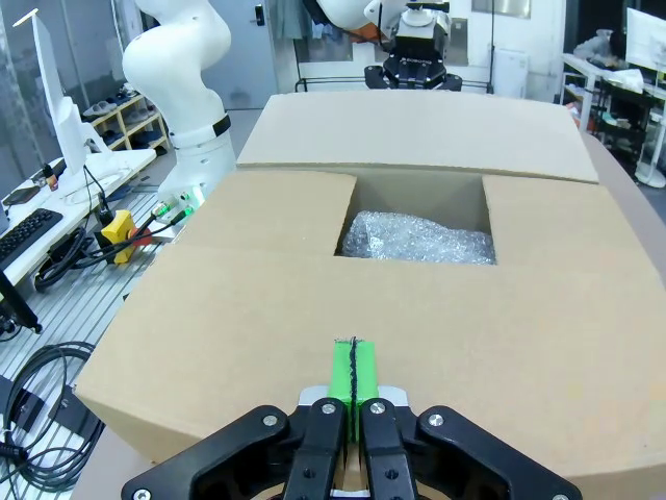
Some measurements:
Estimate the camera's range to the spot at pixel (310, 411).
Approximately 10cm.
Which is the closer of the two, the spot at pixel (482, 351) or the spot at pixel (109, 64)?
The spot at pixel (482, 351) is the nearer one.
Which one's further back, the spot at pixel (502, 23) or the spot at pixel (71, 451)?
the spot at pixel (502, 23)
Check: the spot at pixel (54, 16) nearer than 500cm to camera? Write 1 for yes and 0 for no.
1
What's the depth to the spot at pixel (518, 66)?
The spot at pixel (518, 66) sits about 293cm away.
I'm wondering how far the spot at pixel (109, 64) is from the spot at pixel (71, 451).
That's roughly 405cm.
